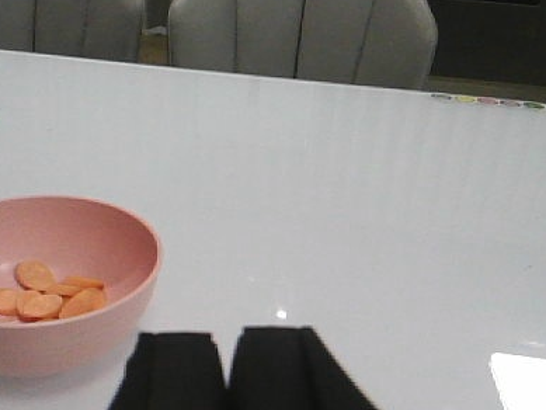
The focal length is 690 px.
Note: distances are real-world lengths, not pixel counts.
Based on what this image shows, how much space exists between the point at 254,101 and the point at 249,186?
231 mm

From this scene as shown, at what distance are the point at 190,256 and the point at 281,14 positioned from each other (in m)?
0.932

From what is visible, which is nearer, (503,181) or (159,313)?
(159,313)

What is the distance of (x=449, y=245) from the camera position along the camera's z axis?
54.8 cm

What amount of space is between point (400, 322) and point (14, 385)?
0.771 ft

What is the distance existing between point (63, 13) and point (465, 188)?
99.4 centimetres

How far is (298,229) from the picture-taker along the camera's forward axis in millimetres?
543

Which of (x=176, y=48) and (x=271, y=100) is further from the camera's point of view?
(x=176, y=48)

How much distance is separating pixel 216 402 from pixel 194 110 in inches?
26.92

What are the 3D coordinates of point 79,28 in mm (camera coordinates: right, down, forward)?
(-386, -351, 1347)

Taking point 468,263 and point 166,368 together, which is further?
point 468,263

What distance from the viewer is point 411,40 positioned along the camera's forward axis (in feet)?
4.031

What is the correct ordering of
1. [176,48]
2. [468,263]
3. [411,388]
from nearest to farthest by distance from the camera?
[411,388], [468,263], [176,48]

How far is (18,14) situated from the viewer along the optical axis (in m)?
1.369

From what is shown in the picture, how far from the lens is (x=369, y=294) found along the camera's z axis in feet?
1.552

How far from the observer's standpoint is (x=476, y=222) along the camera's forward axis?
1.930ft

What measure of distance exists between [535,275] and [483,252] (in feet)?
0.133

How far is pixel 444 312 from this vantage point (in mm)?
464

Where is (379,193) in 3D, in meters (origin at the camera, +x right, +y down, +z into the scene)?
(0.093, -0.011, 0.619)

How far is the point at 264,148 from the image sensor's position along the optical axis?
27.11 inches

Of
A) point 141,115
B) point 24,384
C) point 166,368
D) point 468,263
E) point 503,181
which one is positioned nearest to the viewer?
point 166,368

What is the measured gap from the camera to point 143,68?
35.00 inches

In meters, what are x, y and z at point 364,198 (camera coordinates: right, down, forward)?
(0.078, -0.006, 0.606)
